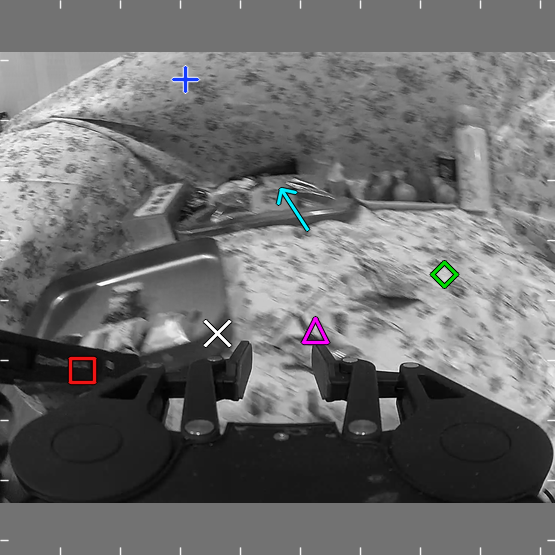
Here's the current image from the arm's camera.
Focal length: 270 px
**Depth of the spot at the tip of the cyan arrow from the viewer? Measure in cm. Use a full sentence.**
From where the picture was taken, the spot at the tip of the cyan arrow is about 43.9 centimetres away.

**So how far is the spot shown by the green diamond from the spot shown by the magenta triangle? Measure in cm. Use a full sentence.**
A straight line from the spot shown by the green diamond to the spot shown by the magenta triangle would be 18.4 centimetres long.

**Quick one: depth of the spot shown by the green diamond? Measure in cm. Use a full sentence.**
The camera is separated from the spot shown by the green diamond by 28.4 centimetres.

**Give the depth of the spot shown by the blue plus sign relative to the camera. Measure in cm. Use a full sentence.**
Seen from the camera, the spot shown by the blue plus sign lies at a depth of 40.2 centimetres.

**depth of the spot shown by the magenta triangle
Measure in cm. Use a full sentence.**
The spot shown by the magenta triangle has a depth from the camera of 21.6 centimetres.

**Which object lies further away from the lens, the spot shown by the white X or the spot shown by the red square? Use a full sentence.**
Seen from the camera, of the spot shown by the white X and the spot shown by the red square the further one is the spot shown by the white X.

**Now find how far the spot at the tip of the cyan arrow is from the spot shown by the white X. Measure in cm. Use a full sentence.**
The segment joining the spot shown by the white X and the spot at the tip of the cyan arrow has a length of 28.6 centimetres.

